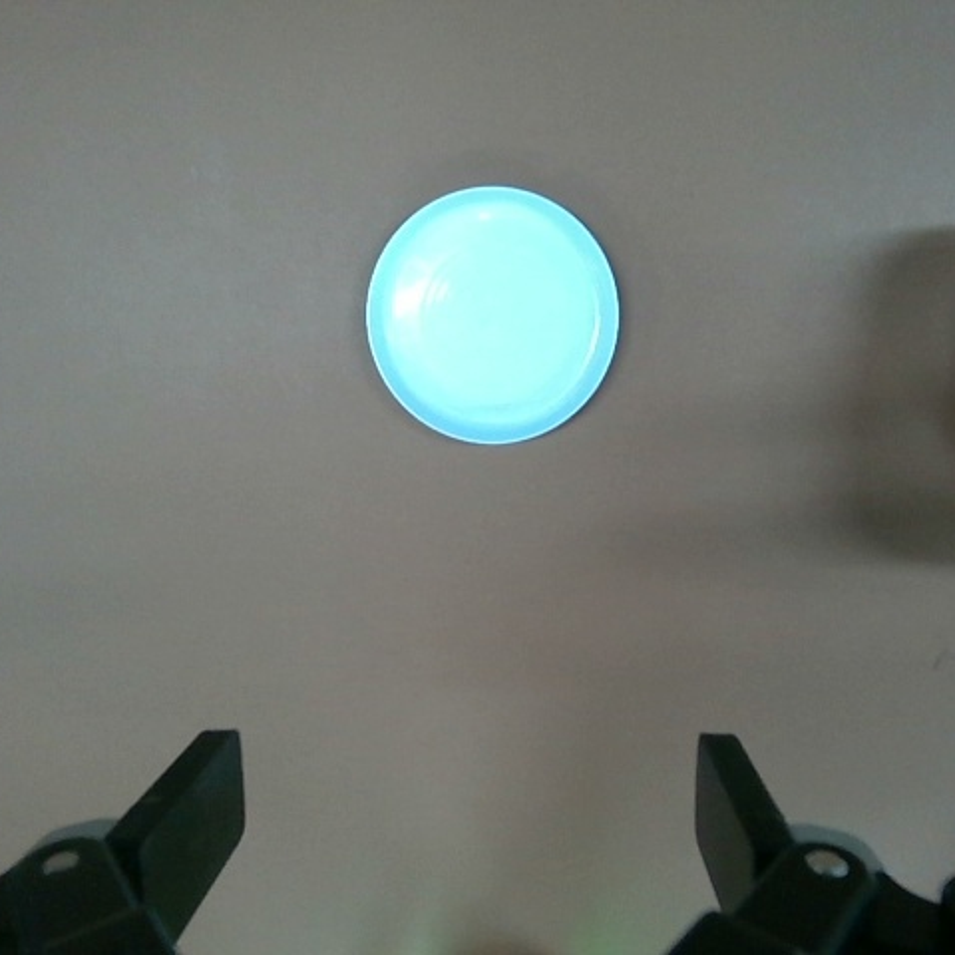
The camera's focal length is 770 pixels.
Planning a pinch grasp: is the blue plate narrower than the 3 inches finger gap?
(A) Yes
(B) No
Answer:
B
